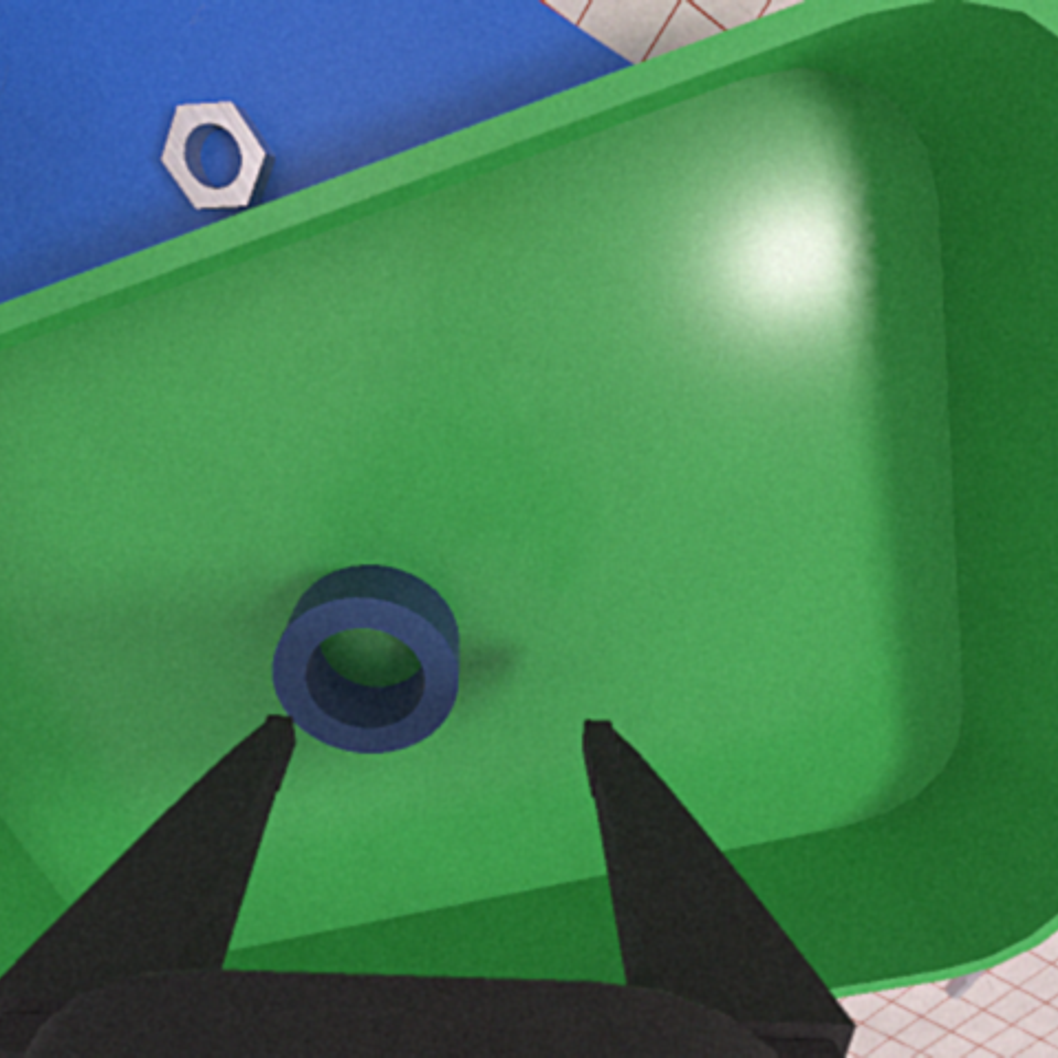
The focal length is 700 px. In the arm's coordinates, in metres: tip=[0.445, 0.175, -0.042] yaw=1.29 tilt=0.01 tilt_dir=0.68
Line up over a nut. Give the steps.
Nut: pixel (192, 142)
Going straight down, the gripper lands at: (440, 684)
Error right in the image ≈ -0.052 m
Error up in the image ≈ 0.129 m
Image right, in the arm's axes = (cos(yaw), sin(yaw)) = (cos(1.29), sin(1.29)) = (0.277, 0.961)
Image up, in the arm's axes = (-sin(yaw), cos(yaw)) = (-0.961, 0.277)
Move = error right × image right + error up × image up = -0.052 × (0.277, 0.961) + 0.129 × (-0.961, 0.277) = (-0.138, -0.014) m
Goal = tip + move = (0.445, 0.175) + (-0.138, -0.014) = (0.307, 0.161) m
Length of the move = √((-0.138)² + (-0.014)²) = 0.139 m
Lined up to begin with (within 0.02 m)? 0.139 ≥ 0.02, so no
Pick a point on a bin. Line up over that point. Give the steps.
Bin: pixel (525, 406)
Going straight down, the gripper lands at: (440, 684)
Error right in the image ≈ 0.022 m
Error up in the image ≈ 0.070 m
Image right, in the arm's axes = (cos(yaw), sin(yaw)) = (cos(1.29), sin(1.29)) = (0.277, 0.961)
Image up, in the arm's axes = (-sin(yaw), cos(yaw)) = (-0.961, 0.277)
Move = error right × image right + error up × image up = 0.022 × (0.277, 0.961) + 0.070 × (-0.961, 0.277) = (-0.061, 0.041) m
Goal = tip + move = (0.445, 0.175) + (-0.061, 0.041) = (0.384, 0.216) m
Length of the move = √((-0.061)² + 0.041²) = 0.073 m
Lined up to begin with (within 0.02 m)? 0.073 ≥ 0.02, so no
